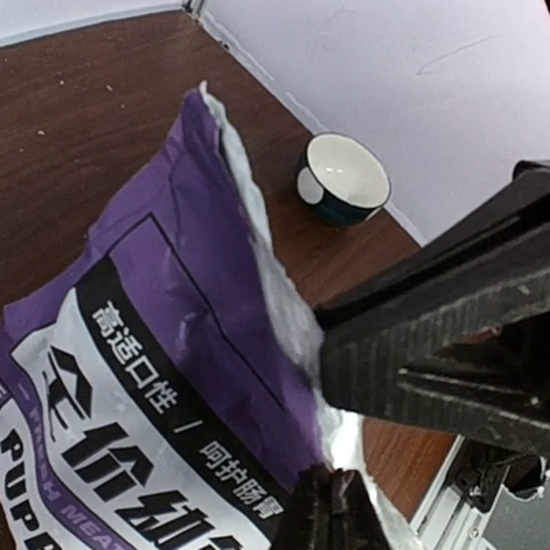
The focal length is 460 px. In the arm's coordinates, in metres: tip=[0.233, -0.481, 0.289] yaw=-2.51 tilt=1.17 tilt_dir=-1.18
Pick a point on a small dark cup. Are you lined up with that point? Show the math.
Small dark cup: pixel (342, 182)
Going straight down, the gripper lands at: (147, 528)
Error right in the image ~ 0.128 m
Error up in the image ~ 0.363 m
Image right, in the arm's axes = (cos(yaw), sin(yaw)) = (cos(-2.51), sin(-2.51)) = (-0.807, -0.590)
Image up, in the arm's axes = (-sin(yaw), cos(yaw)) = (0.590, -0.807)
Move = error right * image right + error up * image up = 0.128 * (-0.807, -0.590) + 0.363 * (0.590, -0.807) = (0.111, -0.368) m
Target = tip + move = (0.233, -0.481) + (0.111, -0.368) = (0.344, -0.849) m
Distance to move = sqrt(0.111**2 + (-0.368)**2) = 0.384 m
Lined up (within 0.02 m)? 0.384 >= 0.02, so no
